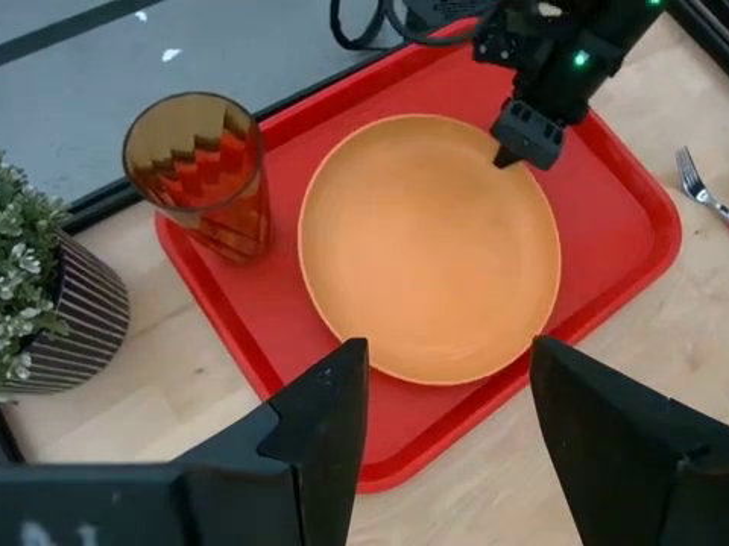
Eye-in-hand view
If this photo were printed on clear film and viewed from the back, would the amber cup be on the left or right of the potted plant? left
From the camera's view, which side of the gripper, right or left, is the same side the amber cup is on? left
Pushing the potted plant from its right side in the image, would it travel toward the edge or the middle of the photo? the edge
